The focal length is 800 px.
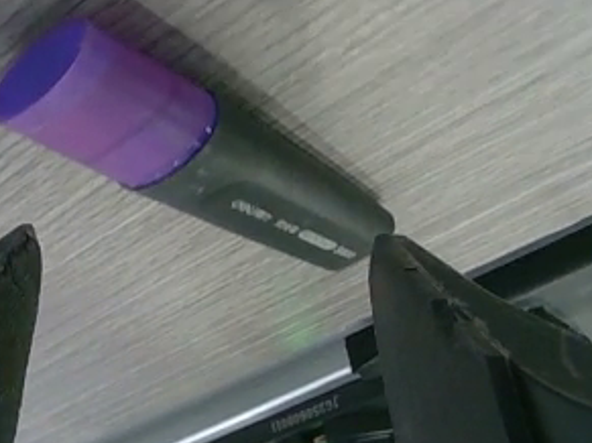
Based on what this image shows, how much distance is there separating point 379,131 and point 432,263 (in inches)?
2.36

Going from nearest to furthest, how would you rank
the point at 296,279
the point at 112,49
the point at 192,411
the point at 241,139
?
1. the point at 112,49
2. the point at 241,139
3. the point at 296,279
4. the point at 192,411

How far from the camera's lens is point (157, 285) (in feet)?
0.728

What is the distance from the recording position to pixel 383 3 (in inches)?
5.76

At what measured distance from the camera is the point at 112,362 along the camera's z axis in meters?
0.261

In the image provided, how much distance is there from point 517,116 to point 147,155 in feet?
0.296

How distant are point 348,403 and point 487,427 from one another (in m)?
0.234

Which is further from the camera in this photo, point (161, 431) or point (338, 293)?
point (161, 431)

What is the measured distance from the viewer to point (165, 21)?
13.9 cm

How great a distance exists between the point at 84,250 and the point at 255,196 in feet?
0.185

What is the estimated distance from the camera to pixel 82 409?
11.44 inches

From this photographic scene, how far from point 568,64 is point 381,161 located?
0.046m

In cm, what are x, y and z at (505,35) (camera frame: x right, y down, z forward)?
(4.2, -3.8, 16.2)

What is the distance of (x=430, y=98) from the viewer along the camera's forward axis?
0.573 feet

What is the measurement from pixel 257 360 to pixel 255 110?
13.7 cm

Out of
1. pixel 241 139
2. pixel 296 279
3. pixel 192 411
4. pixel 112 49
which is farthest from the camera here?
pixel 192 411

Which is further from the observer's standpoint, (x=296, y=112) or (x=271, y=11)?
(x=296, y=112)

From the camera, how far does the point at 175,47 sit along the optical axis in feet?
0.475

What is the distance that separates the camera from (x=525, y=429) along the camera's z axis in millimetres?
82

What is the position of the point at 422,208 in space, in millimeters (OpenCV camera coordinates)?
(33, -4, 214)

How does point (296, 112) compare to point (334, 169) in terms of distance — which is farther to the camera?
point (334, 169)

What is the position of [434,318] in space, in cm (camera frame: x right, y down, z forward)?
(1.8, 1.3, 11.0)

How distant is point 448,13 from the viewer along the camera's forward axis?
0.499ft
